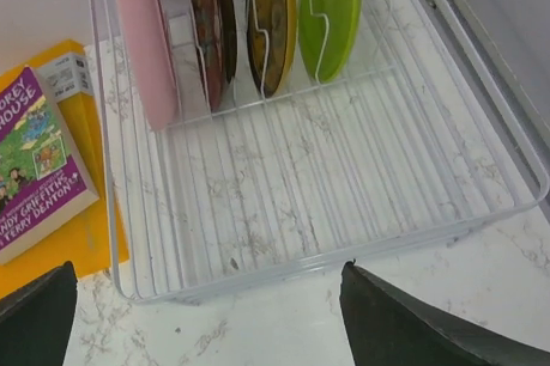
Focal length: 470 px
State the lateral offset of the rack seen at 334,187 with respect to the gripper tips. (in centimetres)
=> Right 12.4 centimetres
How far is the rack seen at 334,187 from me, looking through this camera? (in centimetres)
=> 46.0 centimetres
